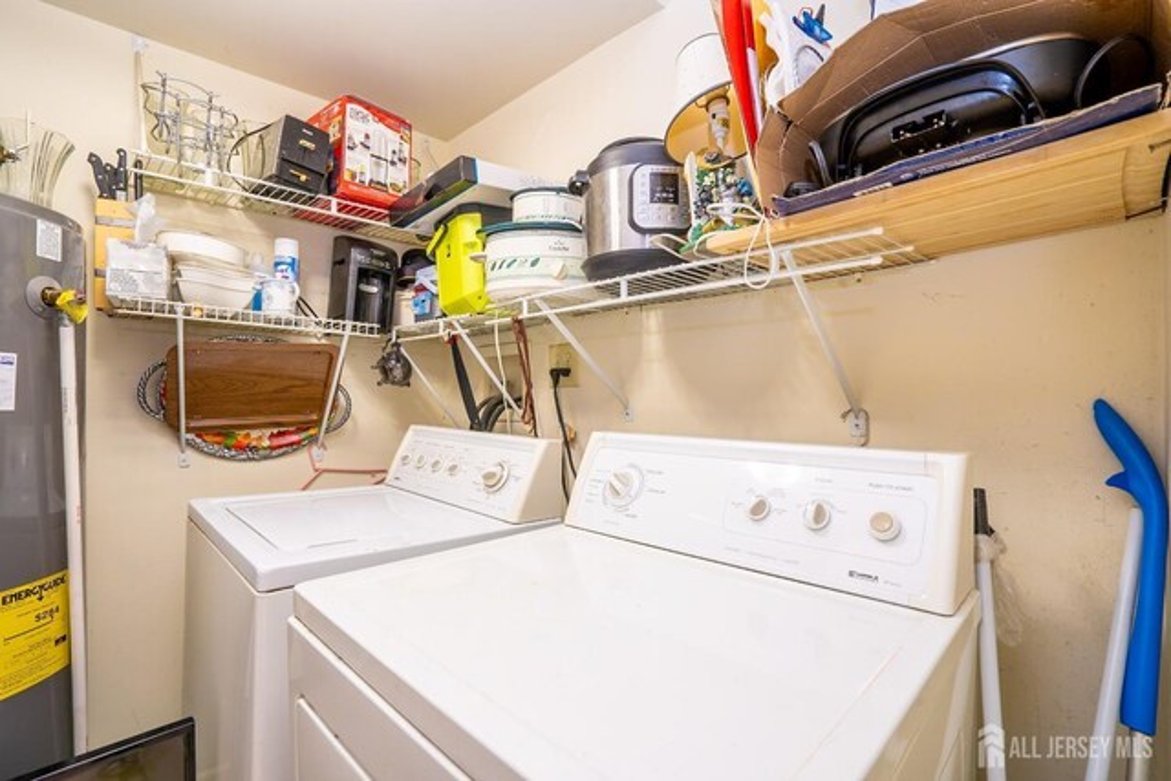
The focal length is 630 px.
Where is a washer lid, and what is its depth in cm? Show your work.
Location: (332, 531)
Edge pixels: (207, 534), (533, 527)
Size in pixels = √((533 - 207)² + (534 - 527)²) = 326 px
Physical size ≈ 64.4 cm
Depth = focal length × physical size / size in pixels = 630 × 64.4 / 326 = 124.5 cm
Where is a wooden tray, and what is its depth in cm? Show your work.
Location: (249, 385)
Edge pixels: (165, 394), (330, 379)
Size in pixels = √((330 - 165)² + (394 - 379)²) = 166 px
Physical size ≈ 45.8 cm
Depth = focal length × physical size / size in pixels = 630 × 45.8 / 166 = 173.8 cm
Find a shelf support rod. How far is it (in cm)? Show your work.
Location: (829, 352)
Edge pixels: (784, 251), (866, 441)
Size in pixels = √((866 - 784)² + (441 - 251)²) = 207 px
Physical size ≈ 37.5 cm
Depth = focal length × physical size / size in pixels = 630 × 37.5 / 207 = 114.1 cm
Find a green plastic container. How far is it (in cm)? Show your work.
Location: (460, 256)
Edge pixels: (454, 313), (471, 203)
Size in pixels = √((471 - 454)² + (313 - 203)²) = 111 px
Physical size ≈ 27.0 cm
Depth = focal length × physical size / size in pixels = 630 × 27.0 / 111 = 153.2 cm
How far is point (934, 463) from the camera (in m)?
0.880
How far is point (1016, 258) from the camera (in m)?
0.997
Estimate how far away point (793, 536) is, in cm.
94.6
